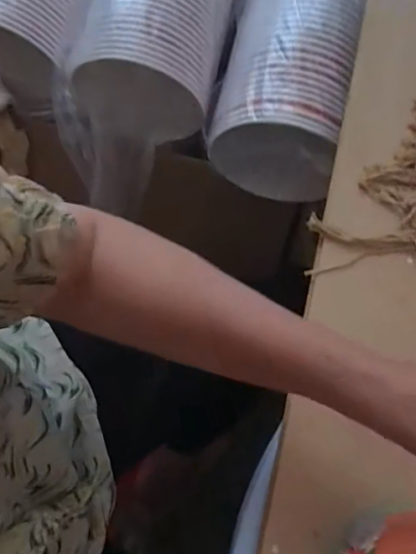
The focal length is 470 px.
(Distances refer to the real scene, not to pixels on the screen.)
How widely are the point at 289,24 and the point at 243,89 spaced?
8.5cm

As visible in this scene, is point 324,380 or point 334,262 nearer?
point 324,380

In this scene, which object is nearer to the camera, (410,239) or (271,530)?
(271,530)

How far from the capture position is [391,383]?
253mm

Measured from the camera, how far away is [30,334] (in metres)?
0.445

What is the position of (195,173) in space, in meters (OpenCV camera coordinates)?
(-0.018, -0.147, 0.666)

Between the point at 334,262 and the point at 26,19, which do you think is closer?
the point at 334,262

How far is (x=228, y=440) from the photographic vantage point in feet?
2.567

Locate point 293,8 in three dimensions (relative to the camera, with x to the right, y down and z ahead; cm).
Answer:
(9.4, -29.6, 52.1)

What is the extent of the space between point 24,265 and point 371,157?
315mm

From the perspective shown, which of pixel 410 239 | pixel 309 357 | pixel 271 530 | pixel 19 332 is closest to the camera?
pixel 309 357

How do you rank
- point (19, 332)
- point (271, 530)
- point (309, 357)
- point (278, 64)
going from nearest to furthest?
point (309, 357) < point (271, 530) < point (19, 332) < point (278, 64)

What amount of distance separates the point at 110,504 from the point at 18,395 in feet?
0.545

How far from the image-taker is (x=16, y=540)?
11.14 inches

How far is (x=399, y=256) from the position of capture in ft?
1.324

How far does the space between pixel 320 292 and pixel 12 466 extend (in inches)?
10.51

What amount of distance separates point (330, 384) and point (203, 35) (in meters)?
0.449

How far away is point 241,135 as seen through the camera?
533 mm

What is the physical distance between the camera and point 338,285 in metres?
0.405

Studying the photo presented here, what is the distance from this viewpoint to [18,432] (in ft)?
1.043

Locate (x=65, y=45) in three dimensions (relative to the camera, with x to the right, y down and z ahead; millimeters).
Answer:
(-168, -271, 551)

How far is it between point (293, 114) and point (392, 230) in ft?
0.537

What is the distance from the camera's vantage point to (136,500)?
0.825 m
